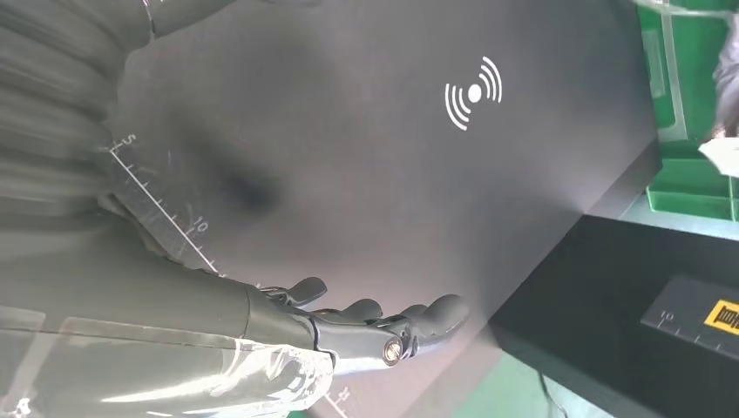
Which is farther away in this picture, the spot at pixel (142, 220) or the spot at pixel (700, 158)?
The spot at pixel (700, 158).
Tell me the distance from the viewpoint to the spot at pixel (334, 304). In millimeters, please. Roughly is fine.
243 millimetres.
Using depth, how far is the spot at pixel (334, 304) from the spot at pixel (142, 220)? In millimeters, please. Roughly is fine.
120 millimetres.
Could you work out the distance between the spot at pixel (700, 158) and the spot at pixel (710, 109)? In millimeters, please. Roughly is fine.
50 millimetres.
Which sits further from the lens, the spot at pixel (710, 109) or the spot at pixel (236, 273)?
The spot at pixel (710, 109).
